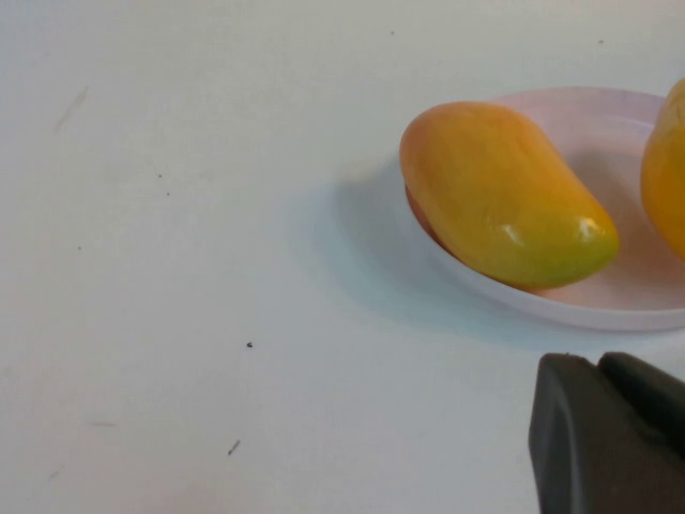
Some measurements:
Q1. Is the measured width of the fruit seen at (x=498, y=195) above 0.1 metres? Reply YES or NO.
A1. NO

Q2. Does the pink plate seen at (x=600, y=127) have to shift right or left so it's in the horizontal middle of the photo?
A2. left

Q3. Would the fruit seen at (x=498, y=195) need to be nudged right or left to be horizontally centred in the image?
A3. left

